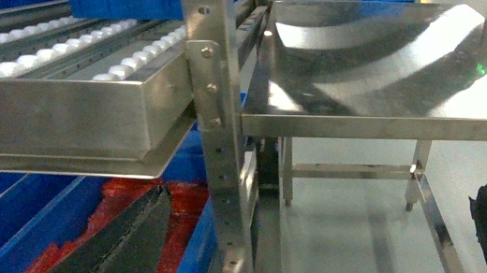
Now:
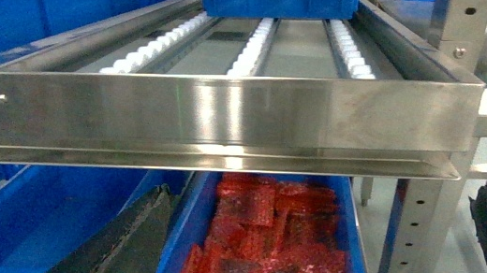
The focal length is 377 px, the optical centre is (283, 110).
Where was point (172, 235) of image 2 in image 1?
[16, 234]
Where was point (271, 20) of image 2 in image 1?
[134, 21]
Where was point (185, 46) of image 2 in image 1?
[18, 47]
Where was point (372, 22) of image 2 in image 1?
hidden
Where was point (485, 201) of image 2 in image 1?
on the gripper
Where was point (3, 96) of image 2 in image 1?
out of view
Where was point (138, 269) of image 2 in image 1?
on the gripper
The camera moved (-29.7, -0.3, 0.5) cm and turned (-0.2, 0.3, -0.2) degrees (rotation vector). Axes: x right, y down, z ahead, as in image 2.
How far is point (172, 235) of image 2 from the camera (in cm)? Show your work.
Match in image 1: (16, 234)
Lens distortion: small
With the camera's turn undone = (16, 234) rotated by (0.2, -0.3, 0.2) degrees = (13, 232)
Shift in x = 13 - 172 = -159 px
Pixels from centre = 13 - 283 = -270 px
Depth = (focal length * move right - pixels from centre * move ahead) / shift = (377 * (-29.7) - (-270) * 0.5) / (-159) = (-11196.9 - (-135)) / (-159) = -11061.9 / (-159) = 69.6 cm
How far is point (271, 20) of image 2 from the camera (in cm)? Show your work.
Match in image 1: (134, 21)
Lens distortion: small
With the camera's turn undone = (134, 21) rotated by (0.2, -0.3, 0.2) degrees = (132, 19)
Shift in x = 132 - 271 = -139 px
Pixels from centre = 132 - 283 = -151 px
Depth = (focal length * move right - pixels from centre * move ahead) / shift = (377 * (-29.7) - (-151) * 0.5) / (-139) = (-11196.9 - (-75.5)) / (-139) = -11121.4 / (-139) = 80.0 cm
